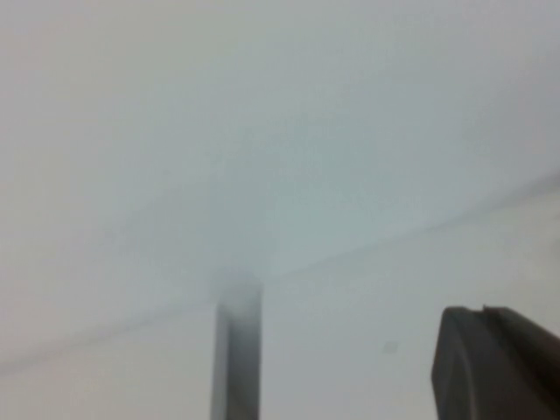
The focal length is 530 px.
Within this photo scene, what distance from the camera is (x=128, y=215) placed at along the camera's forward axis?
62.3 centimetres

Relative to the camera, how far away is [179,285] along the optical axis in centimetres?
69.1

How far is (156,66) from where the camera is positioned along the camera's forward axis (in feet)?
1.691

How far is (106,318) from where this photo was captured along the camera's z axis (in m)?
0.729

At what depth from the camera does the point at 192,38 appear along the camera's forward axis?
498mm

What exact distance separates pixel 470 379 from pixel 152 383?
1.837ft

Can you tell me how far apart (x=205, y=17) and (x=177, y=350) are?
0.366m

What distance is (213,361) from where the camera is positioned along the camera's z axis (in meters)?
0.579

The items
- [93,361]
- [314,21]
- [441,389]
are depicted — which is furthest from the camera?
[93,361]

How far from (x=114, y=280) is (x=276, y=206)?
239 mm

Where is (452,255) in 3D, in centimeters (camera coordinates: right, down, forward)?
(18.3, 4.0, 55.2)

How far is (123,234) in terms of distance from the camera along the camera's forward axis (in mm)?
639

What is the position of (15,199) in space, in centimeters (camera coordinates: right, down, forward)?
(-30.0, -2.0, 61.1)

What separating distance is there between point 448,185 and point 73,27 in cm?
42.2

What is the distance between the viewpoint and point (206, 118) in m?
0.551

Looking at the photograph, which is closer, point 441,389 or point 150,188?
point 441,389

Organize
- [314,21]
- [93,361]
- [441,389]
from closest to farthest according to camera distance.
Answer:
[441,389]
[314,21]
[93,361]

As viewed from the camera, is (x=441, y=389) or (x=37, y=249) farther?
(x=37, y=249)

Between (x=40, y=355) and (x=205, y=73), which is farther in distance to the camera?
(x=40, y=355)

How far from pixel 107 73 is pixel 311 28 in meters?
0.202

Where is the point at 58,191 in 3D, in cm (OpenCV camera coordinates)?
(-24.8, -2.9, 60.3)

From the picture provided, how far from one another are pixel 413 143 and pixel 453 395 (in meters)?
0.499

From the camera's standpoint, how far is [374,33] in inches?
19.76
